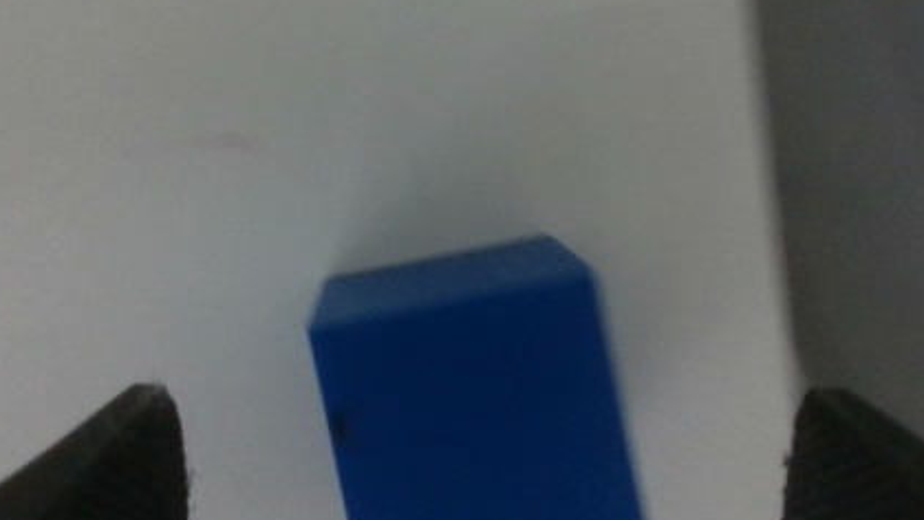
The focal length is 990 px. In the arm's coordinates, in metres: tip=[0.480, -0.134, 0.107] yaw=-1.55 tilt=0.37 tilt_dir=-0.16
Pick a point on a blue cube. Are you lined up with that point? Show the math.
Blue cube: at (462, 355)
Going straight down, the gripper lands at: (450, 398)
Offset right in the image ≈ 0.001 m
Offset up in the image ≈ 0.007 m
Image right, in the arm's axes = (cos(yaw), sin(yaw)) = (cos(-1.55), sin(-1.55)) = (0.021, -1.000)
Image up, in the arm's axes = (-sin(yaw), cos(yaw)) = (1.000, 0.021)
Move = offset right * image right + offset up * image up = 0.001 * (0.021, -1.000) + 0.007 * (1.000, 0.021) = (0.007, -0.001) m
Target = tip + move = (0.480, -0.134) + (0.007, -0.001) = (0.487, -0.135) m
Distance to move = sqrt(0.007^2 + (-0.001)^2) = 0.007 m
Lined up (within 0.02 m)? 0.007 < 0.02, so yes
